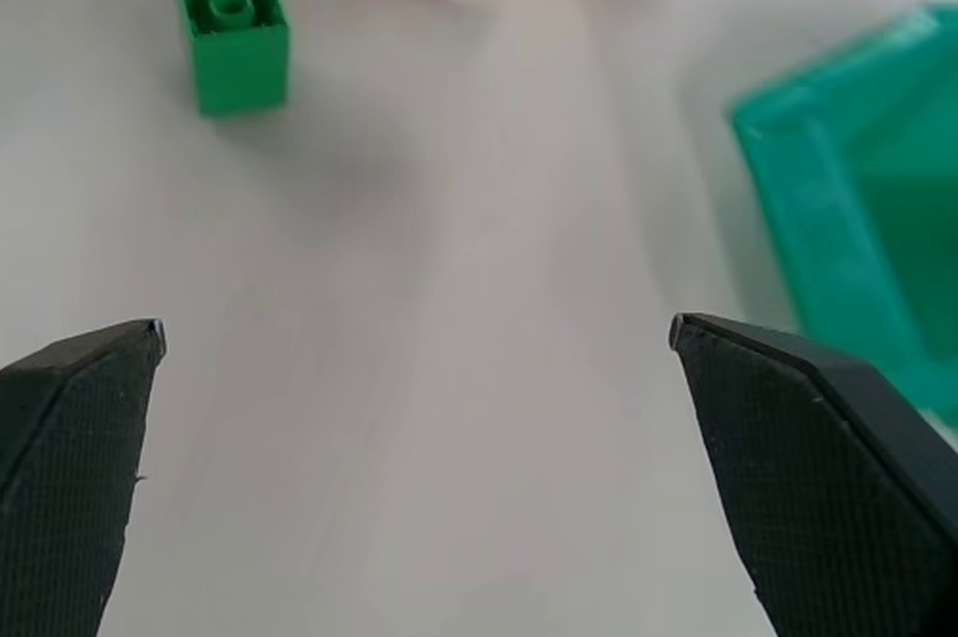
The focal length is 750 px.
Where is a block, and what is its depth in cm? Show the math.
Position in the image: (230, 33)
Edges: (190, 45), (289, 29)
Span in pixels = √((289 - 190)² + (45 - 29)²) = 100 px
Real span ≈ 3.1 cm
Depth = focal length · real span / span in pixels = 750 · 3.1 / 100 = 23.2 cm
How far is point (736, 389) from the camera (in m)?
0.087
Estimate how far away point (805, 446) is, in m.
0.073
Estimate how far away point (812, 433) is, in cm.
7.2
